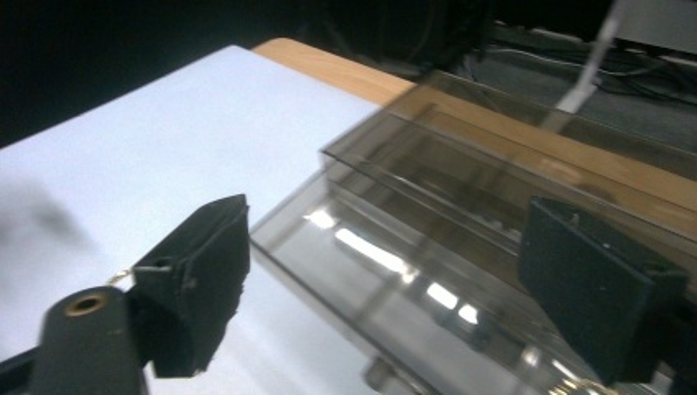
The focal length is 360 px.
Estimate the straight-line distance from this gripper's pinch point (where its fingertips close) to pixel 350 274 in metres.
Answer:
0.18

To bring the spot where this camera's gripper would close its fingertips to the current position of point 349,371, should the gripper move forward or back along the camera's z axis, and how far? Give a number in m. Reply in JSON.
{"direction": "forward", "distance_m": 0.121}

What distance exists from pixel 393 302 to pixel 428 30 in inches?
53.57

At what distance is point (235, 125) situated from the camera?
42.7 centimetres

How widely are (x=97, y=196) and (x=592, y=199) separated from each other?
0.45m

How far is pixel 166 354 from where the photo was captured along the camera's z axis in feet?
0.22

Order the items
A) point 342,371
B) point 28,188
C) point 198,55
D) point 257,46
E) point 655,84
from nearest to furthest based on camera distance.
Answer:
point 342,371, point 28,188, point 198,55, point 257,46, point 655,84

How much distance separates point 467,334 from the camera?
240 mm

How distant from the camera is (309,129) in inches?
16.27

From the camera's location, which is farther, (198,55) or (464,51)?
(464,51)

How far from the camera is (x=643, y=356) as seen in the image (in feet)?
0.22

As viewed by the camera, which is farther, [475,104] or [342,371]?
[475,104]

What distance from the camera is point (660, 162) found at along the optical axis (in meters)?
0.23

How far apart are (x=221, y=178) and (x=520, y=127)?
281mm

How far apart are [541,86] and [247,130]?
1.48 meters

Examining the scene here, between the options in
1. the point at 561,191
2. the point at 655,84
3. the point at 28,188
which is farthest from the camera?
the point at 655,84

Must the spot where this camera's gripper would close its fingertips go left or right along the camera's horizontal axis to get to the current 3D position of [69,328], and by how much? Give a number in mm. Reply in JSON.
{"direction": "left", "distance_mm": 53}

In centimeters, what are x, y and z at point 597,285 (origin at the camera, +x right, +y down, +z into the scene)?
(5.1, 1.8, 7.2)

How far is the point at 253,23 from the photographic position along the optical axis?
0.64m

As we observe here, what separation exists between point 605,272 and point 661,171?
0.729 ft

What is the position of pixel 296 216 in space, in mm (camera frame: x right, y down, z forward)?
(-31, 11, 221)

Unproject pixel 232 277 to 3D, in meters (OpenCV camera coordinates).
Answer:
(-0.026, 0.018, 0.082)

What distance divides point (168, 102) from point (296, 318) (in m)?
0.36

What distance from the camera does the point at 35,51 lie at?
44.0cm

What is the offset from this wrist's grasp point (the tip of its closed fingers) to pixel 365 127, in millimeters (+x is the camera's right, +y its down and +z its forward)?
(4, -56, 129)

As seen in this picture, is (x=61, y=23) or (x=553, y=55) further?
(x=553, y=55)

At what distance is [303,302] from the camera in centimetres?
26.9
